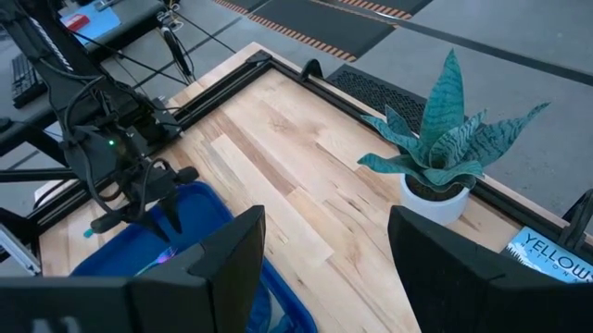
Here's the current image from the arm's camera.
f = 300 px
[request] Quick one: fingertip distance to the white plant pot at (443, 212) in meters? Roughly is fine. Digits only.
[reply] 0.39
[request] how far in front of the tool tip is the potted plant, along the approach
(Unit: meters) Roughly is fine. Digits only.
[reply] 0.26
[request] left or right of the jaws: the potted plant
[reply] right
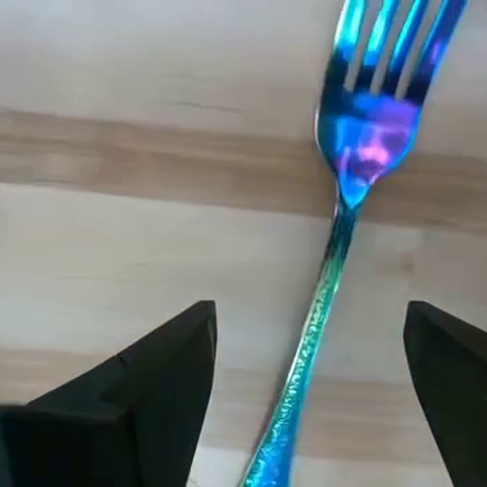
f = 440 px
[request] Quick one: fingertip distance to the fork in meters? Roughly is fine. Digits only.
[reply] 0.05
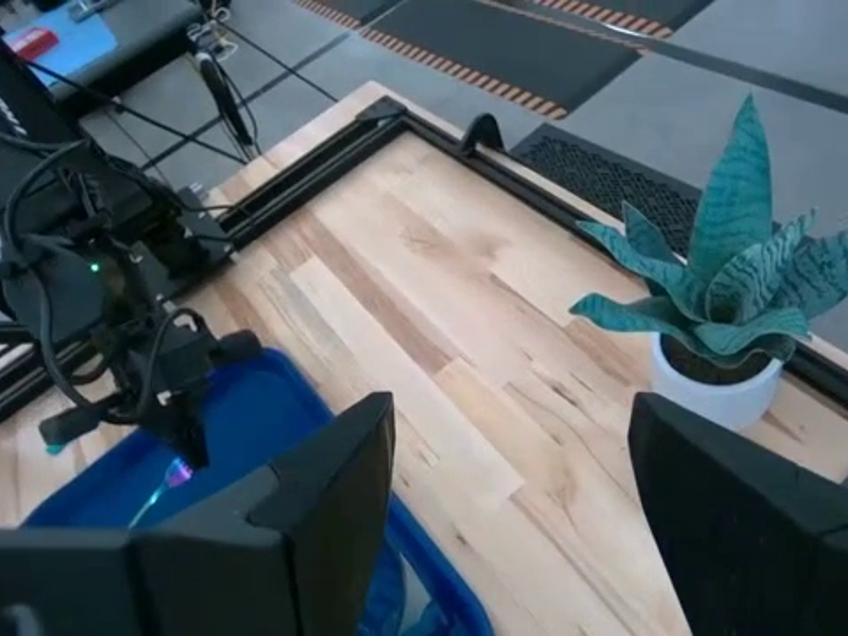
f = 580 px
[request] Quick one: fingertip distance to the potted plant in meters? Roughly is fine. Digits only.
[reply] 0.34
